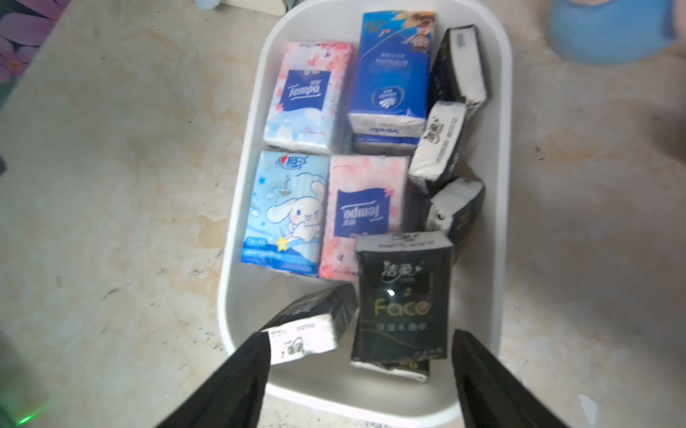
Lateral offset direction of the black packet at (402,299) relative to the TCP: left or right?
right
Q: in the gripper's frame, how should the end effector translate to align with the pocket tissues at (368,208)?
right by 0.9 centimeters; up by 2.5 centimeters
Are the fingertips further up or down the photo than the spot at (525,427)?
up
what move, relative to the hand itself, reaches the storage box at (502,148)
right by 8.3 centimeters; up by 5.7 centimeters; forward by 7.1 centimeters
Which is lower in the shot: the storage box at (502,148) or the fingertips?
the fingertips
